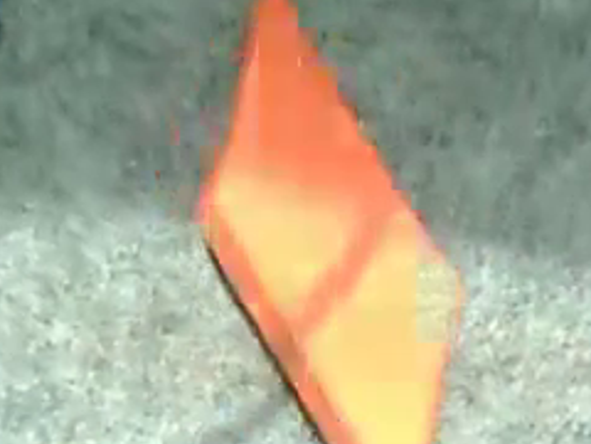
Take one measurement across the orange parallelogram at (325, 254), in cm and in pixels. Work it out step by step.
Real size ≈ 2.8 cm
Opposite edges: (241, 306), (409, 204)
Size in the image = sqrt((409 - 241)^2 + (306 - 204)^2) = 197 px
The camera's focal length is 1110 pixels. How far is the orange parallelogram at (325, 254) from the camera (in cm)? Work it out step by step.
Distance from the camera = focal length * real size / size in the image = 1110 * 2.8 / 197 = 15.8 cm
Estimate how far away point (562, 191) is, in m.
0.161
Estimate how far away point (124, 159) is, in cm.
15.7
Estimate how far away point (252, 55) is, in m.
0.158
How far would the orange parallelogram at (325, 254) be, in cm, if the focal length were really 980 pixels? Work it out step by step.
Distance from the camera = focal length * real size / size in the image = 980 * 2.8 / 197 = 13.9 cm
